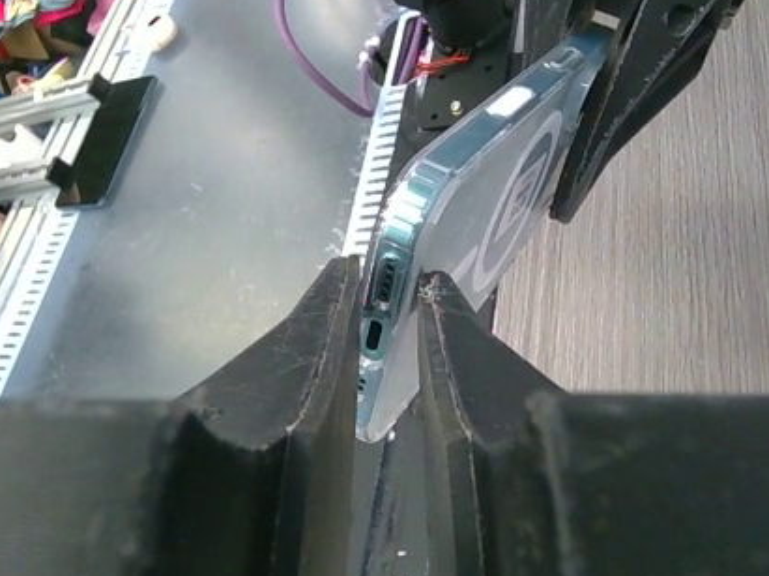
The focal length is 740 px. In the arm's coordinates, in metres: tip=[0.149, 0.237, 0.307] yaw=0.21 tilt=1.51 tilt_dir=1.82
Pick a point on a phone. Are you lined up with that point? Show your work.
Phone: pixel (468, 199)
Going straight down, the gripper lands at: (389, 285)
Error right in the image ≈ 0.016 m
Error up in the image ≈ 0.021 m
Image right, in the arm's axes = (cos(yaw), sin(yaw)) = (cos(0.21), sin(0.21)) = (0.978, 0.208)
Image up, in the arm's axes = (-sin(yaw), cos(yaw)) = (-0.208, 0.978)
Move = error right * image right + error up * image up = 0.016 * (0.978, 0.208) + 0.021 * (-0.208, 0.978) = (0.011, 0.024) m
Target = tip + move = (0.149, 0.237) + (0.011, 0.024) = (0.160, 0.261) m
Length of the move = sqrt(0.011^2 + 0.024^2) = 0.026 m
Lined up (within 0.02 m)? 0.026 >= 0.02, so no
